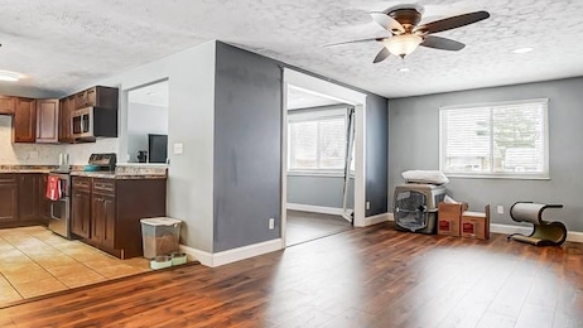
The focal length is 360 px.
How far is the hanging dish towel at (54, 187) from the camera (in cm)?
536.3
